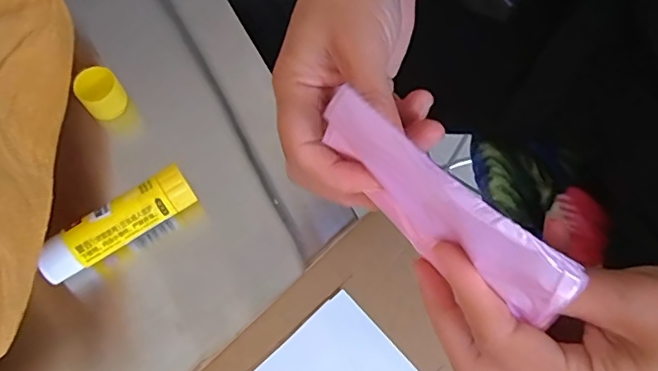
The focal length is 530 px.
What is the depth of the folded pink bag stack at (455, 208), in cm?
20.9
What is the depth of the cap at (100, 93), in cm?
39.3
